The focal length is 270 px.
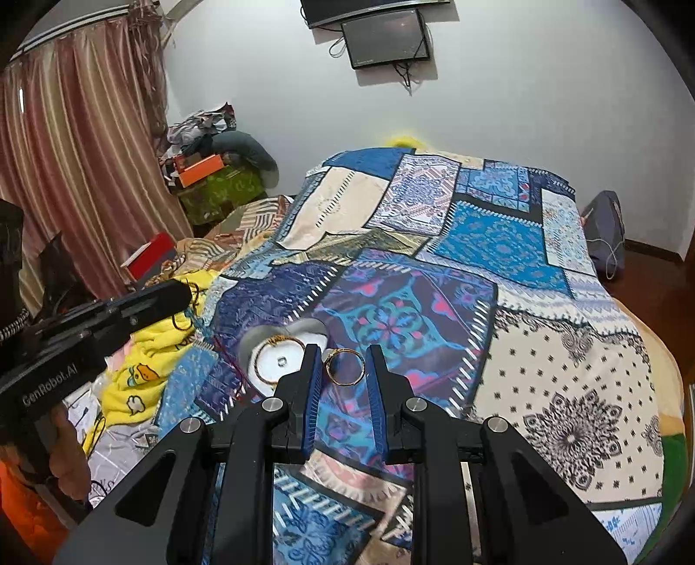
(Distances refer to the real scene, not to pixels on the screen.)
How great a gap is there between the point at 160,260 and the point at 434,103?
153.2 centimetres

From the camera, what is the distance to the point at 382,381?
91 mm

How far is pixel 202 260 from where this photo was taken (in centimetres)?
85.3

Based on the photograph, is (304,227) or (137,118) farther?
(137,118)

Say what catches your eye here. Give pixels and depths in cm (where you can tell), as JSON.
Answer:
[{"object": "heart-shaped box", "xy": [261, 340], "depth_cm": 28.1}, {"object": "gold bangle", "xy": [345, 366]}]

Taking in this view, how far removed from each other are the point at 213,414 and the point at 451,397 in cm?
24.7

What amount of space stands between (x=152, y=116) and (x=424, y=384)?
2.381 meters

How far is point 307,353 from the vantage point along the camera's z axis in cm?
11.1

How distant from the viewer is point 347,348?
0.924 ft

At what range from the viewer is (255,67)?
119.4 cm

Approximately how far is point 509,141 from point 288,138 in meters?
1.300

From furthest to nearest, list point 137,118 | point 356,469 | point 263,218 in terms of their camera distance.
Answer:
point 137,118 > point 263,218 > point 356,469

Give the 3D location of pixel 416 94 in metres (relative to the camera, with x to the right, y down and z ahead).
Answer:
(0.393, -0.971, 1.056)

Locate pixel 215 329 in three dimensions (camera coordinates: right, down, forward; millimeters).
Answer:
(-197, 66, 393)

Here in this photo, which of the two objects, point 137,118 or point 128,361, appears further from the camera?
point 137,118

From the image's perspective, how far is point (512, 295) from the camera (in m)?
0.284

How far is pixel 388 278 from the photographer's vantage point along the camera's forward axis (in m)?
0.329

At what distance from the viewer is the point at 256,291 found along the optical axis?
390 millimetres
